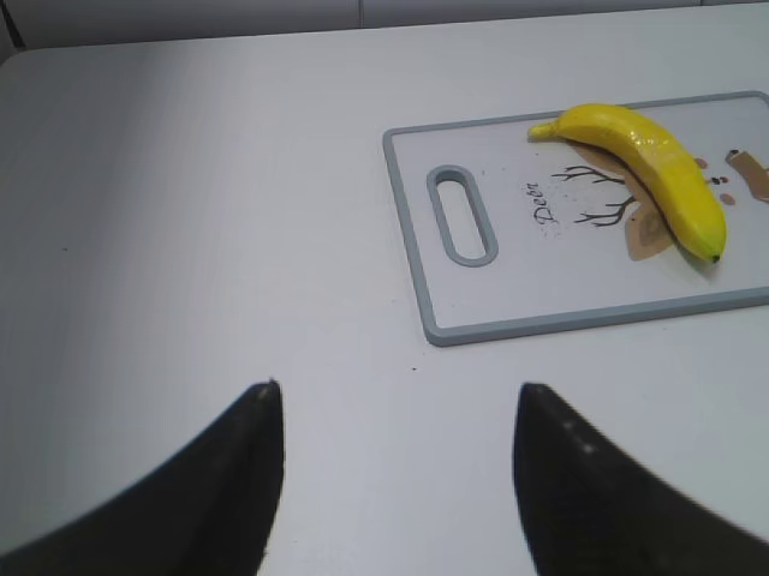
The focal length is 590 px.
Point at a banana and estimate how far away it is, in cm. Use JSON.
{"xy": [655, 156], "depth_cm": 45.8}
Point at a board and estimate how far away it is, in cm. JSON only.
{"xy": [578, 252], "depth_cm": 43.6}
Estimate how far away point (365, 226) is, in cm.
46.5
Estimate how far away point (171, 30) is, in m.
0.667
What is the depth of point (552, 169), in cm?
49.3
